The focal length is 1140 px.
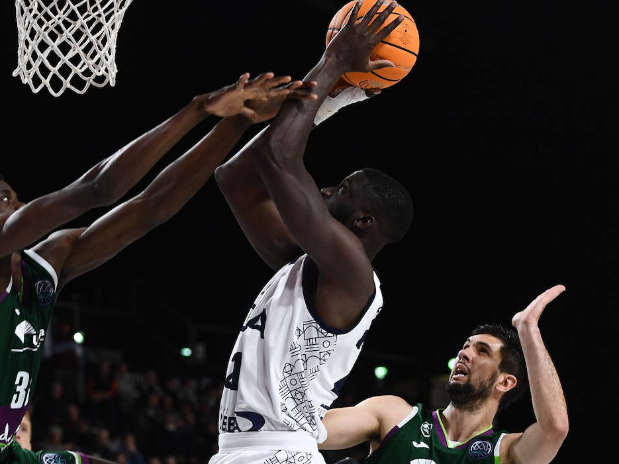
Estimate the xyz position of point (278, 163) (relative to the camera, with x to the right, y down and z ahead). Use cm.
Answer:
(-10, -21, 360)

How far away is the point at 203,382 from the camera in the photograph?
15379mm

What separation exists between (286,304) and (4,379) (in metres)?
1.14

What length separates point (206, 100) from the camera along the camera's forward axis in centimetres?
385

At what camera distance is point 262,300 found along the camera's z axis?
3.78 metres

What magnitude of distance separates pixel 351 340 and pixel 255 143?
73 cm

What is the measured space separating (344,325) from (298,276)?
0.23 meters

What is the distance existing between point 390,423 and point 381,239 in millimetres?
1311

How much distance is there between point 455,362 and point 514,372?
260 mm

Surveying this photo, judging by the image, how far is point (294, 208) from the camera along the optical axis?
11.7 feet

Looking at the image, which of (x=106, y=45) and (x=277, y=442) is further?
(x=106, y=45)

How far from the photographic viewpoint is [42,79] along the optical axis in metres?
4.71

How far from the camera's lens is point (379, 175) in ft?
12.7

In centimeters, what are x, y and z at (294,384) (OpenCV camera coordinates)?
(-5, 49, 366)

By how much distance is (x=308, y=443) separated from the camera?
3.70 meters

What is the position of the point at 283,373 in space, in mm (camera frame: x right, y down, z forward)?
(-82, 452, 3644)

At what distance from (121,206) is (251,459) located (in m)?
1.34

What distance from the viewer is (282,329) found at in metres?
3.67

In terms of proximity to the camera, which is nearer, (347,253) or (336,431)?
(347,253)

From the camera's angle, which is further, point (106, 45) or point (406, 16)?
point (106, 45)

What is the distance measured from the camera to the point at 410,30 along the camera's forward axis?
411 centimetres
